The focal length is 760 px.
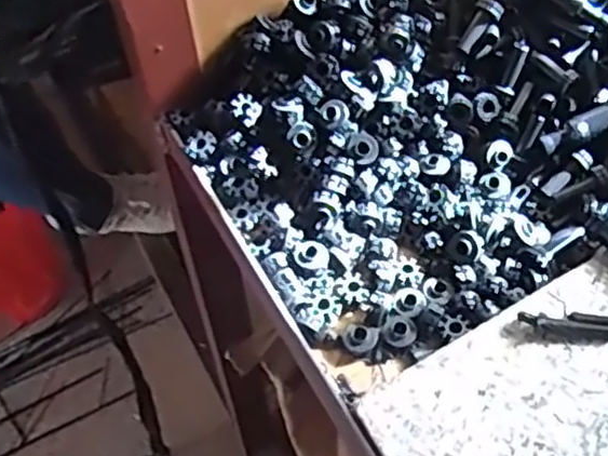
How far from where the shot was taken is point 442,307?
0.43 meters

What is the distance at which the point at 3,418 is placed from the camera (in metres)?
1.29

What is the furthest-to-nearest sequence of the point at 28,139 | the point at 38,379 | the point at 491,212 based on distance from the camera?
1. the point at 38,379
2. the point at 28,139
3. the point at 491,212

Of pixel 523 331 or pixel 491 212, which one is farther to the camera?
pixel 491 212

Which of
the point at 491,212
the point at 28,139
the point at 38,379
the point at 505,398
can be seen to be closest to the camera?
the point at 505,398

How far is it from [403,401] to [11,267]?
105.8 cm

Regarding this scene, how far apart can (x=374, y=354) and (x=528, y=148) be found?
0.17 meters

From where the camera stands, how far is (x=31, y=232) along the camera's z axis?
1283 millimetres

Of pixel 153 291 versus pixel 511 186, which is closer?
pixel 511 186

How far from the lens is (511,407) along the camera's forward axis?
381mm

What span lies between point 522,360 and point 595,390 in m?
0.04

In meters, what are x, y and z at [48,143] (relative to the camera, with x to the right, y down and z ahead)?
(-0.296, -0.102, 0.942)

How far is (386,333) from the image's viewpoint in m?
0.43

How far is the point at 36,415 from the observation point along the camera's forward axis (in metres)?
1.29

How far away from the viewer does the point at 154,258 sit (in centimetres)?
132.1

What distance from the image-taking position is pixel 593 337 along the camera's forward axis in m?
0.40

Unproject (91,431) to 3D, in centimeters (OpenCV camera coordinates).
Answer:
(-32.1, 31.2, 126.7)

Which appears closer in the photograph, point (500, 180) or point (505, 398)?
point (505, 398)

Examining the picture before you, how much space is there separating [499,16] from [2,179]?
659 millimetres

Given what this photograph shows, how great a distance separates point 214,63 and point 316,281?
0.17m

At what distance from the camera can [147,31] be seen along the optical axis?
1.545 feet

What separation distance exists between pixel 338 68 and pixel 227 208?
113 millimetres

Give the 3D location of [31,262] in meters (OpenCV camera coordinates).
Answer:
(-0.434, 0.051, 1.324)
